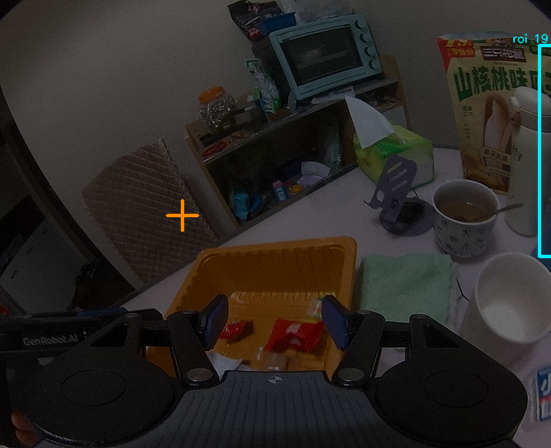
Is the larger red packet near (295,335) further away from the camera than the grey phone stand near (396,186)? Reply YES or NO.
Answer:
NO
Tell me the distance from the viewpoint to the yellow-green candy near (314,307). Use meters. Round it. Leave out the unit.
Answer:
0.29
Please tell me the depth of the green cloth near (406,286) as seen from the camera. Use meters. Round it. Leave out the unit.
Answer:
0.24
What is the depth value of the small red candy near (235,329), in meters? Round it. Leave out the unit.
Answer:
0.29
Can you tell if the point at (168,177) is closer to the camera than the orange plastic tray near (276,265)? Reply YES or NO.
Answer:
NO
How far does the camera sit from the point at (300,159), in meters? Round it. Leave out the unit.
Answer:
1.10
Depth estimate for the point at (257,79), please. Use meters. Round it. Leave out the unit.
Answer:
0.92
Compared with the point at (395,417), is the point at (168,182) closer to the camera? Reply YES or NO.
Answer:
NO
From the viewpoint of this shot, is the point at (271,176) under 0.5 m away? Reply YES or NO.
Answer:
NO
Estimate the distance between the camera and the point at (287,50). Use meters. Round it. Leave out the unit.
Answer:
0.75
